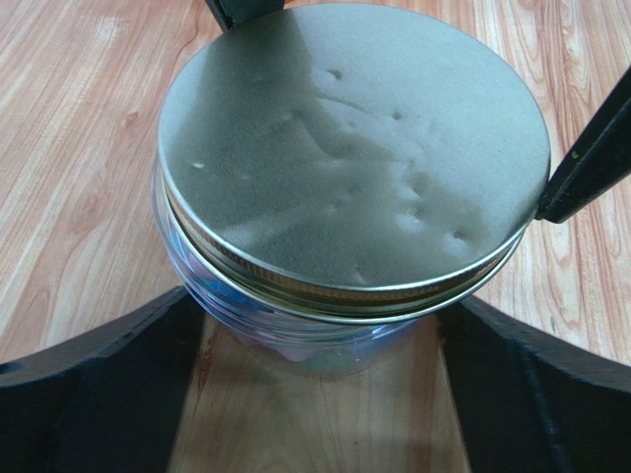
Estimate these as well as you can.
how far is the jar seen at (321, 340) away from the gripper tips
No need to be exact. about 5 cm
